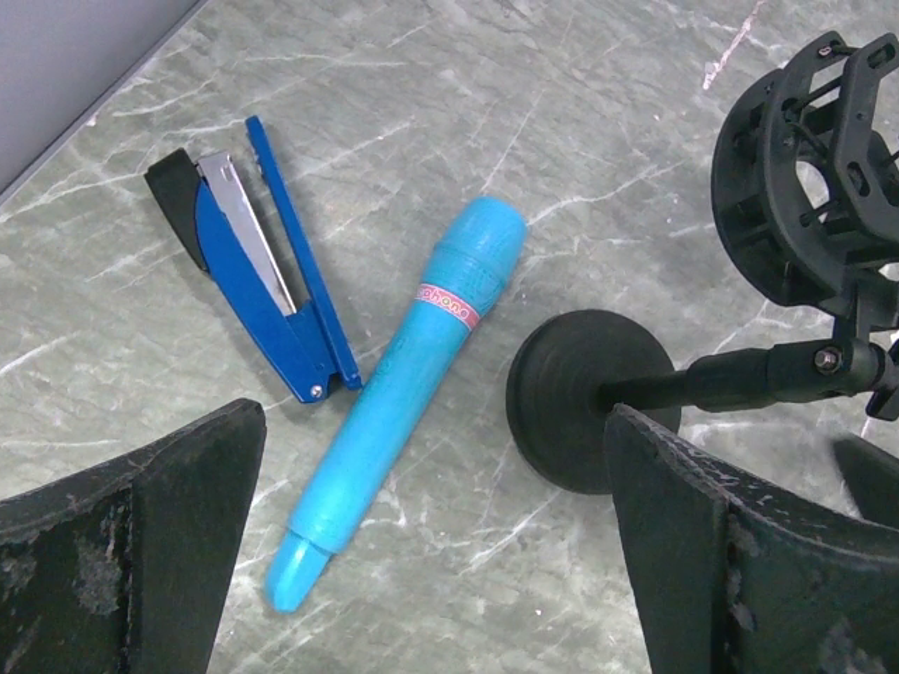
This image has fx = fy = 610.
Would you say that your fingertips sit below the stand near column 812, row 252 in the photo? Yes.
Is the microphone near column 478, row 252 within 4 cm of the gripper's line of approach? no
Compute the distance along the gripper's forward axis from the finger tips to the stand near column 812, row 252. 5.6 cm more.
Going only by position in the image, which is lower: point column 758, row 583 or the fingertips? In the image, point column 758, row 583 appears lower than the fingertips.
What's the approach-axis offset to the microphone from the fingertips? Around 15.7 cm to go.
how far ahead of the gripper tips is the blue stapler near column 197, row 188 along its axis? Close to 16.8 cm.
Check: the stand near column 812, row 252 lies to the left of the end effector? no
